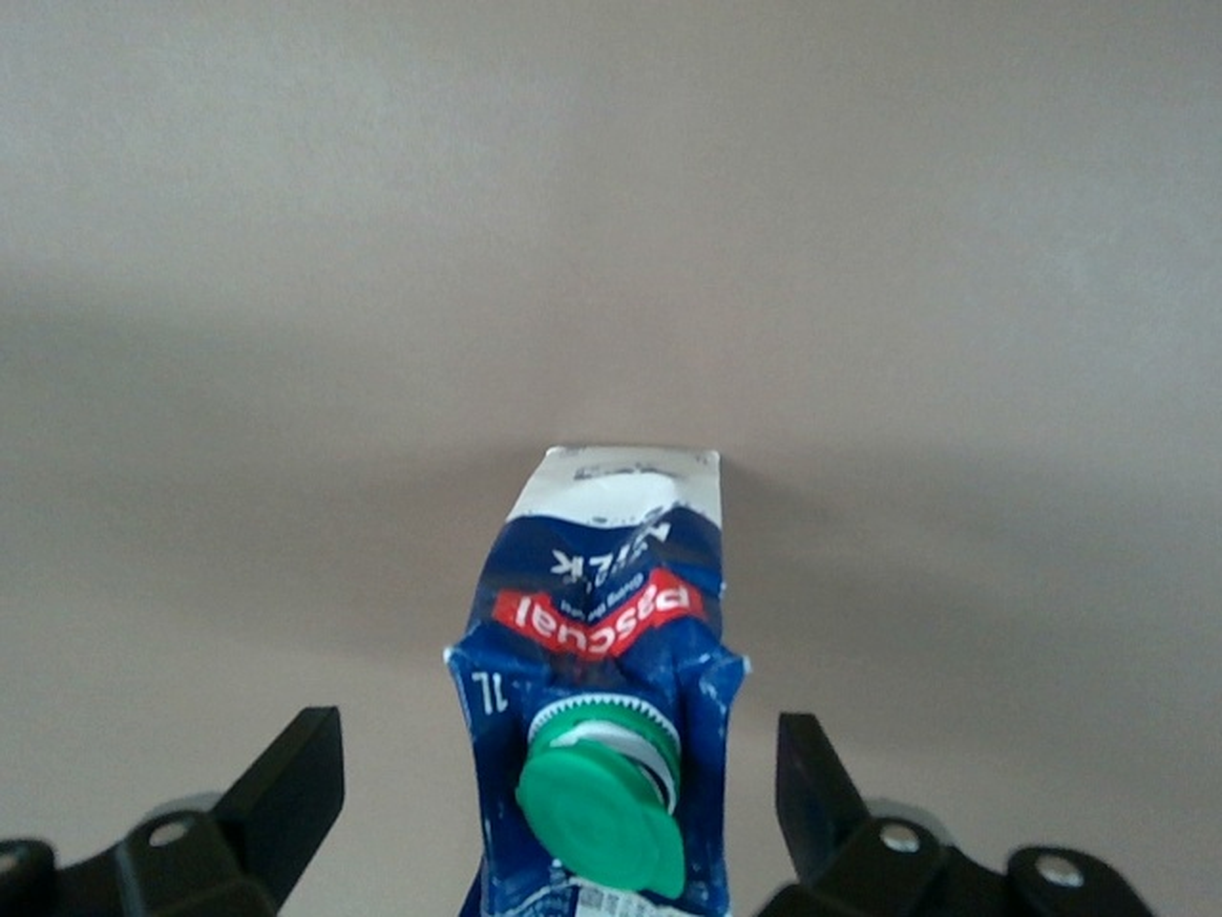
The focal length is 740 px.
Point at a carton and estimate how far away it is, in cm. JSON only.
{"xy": [602, 595], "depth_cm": 17.9}
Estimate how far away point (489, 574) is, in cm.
18.2
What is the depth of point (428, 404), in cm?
32.7
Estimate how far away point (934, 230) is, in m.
0.29
